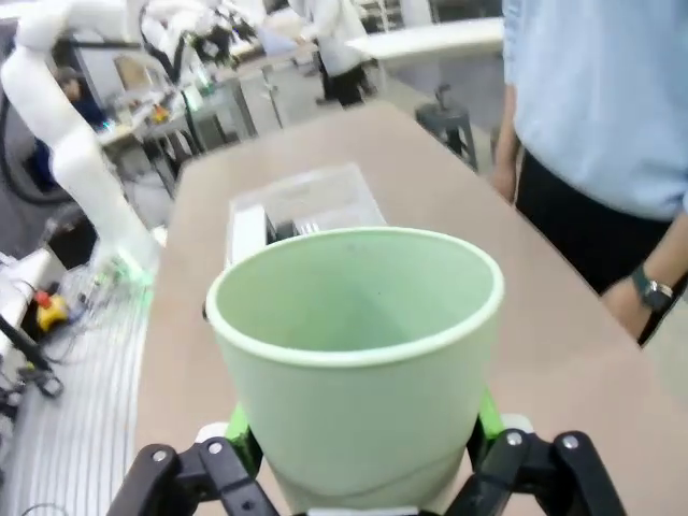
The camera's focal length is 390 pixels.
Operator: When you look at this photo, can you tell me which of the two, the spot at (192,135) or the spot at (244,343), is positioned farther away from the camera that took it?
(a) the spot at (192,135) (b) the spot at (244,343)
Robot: (a)
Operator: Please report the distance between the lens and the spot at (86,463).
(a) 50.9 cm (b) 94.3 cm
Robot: (a)
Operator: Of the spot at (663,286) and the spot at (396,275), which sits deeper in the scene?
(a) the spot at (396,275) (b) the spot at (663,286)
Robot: (b)
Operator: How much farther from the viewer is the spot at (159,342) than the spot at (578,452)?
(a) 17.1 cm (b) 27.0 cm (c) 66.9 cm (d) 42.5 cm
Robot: (d)
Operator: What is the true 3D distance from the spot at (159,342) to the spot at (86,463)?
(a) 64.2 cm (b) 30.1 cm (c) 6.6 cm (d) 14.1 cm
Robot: (b)
